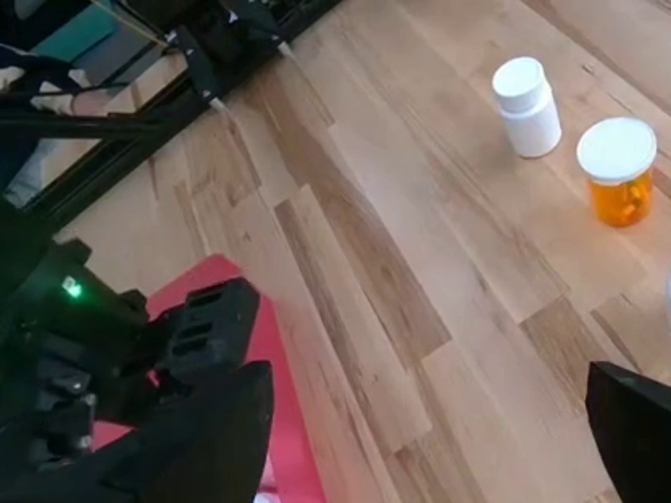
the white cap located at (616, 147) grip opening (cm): 4.4
